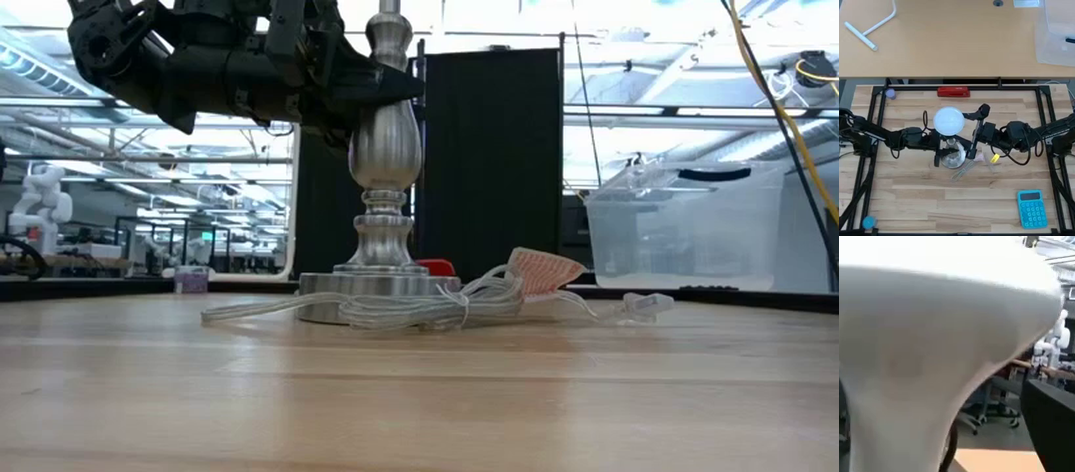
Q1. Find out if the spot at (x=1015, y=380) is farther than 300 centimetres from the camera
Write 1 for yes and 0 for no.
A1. 1

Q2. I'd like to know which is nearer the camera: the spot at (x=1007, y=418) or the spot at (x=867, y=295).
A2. the spot at (x=867, y=295)

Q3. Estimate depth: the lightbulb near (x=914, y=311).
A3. 8.5 centimetres

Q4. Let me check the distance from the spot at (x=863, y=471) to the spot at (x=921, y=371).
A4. 4.7 centimetres

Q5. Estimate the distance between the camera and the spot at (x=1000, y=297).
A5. 9.0 centimetres

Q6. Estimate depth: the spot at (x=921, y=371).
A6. 9.6 centimetres

